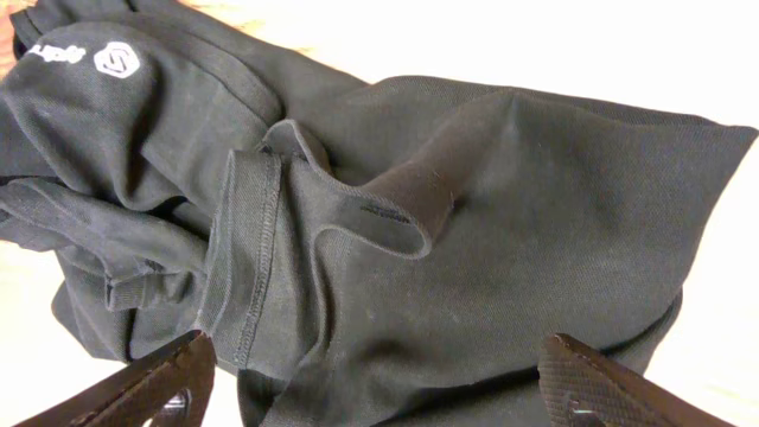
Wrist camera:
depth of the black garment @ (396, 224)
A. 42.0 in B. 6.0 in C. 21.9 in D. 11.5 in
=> B
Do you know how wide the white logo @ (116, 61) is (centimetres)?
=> 1.7 cm
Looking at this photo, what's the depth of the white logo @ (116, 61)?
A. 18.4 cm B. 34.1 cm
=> A
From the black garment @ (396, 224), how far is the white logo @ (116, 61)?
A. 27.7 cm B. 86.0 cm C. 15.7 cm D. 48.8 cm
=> C
